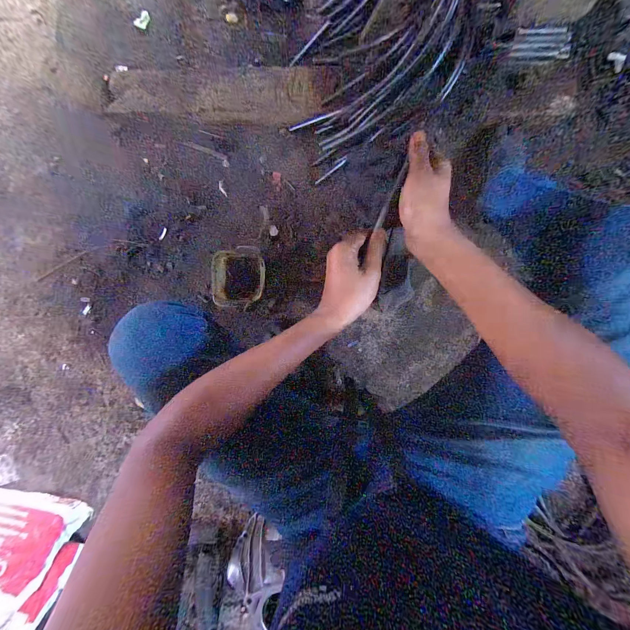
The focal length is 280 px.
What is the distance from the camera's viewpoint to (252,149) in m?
0.77

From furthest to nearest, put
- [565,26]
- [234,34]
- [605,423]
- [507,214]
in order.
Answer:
[234,34] → [565,26] → [507,214] → [605,423]

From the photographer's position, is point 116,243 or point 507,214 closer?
point 507,214

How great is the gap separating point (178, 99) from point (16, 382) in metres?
1.00

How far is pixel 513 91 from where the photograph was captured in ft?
2.14

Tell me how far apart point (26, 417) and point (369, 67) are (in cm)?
136.8

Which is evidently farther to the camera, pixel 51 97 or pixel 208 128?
pixel 51 97

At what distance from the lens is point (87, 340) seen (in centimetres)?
84.0

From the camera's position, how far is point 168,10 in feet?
2.77

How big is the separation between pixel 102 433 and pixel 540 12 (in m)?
1.59

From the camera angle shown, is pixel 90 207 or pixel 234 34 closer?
pixel 234 34

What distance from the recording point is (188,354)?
1004 mm

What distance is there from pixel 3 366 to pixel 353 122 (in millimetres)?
1273

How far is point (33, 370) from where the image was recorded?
868 mm

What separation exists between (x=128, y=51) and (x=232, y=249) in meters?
0.75

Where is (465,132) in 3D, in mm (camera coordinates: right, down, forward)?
(347, -422, 637)

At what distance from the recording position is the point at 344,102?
2.117 ft

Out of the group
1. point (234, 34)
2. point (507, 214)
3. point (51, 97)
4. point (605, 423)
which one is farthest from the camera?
point (51, 97)

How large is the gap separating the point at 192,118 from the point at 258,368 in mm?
783

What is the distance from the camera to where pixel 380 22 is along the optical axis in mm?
531

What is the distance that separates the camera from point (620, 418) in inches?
9.41

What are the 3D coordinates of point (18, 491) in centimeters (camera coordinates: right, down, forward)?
(-87.2, 51.8, 81.2)

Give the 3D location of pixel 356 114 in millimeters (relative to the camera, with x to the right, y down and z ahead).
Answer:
(94, -453, 624)
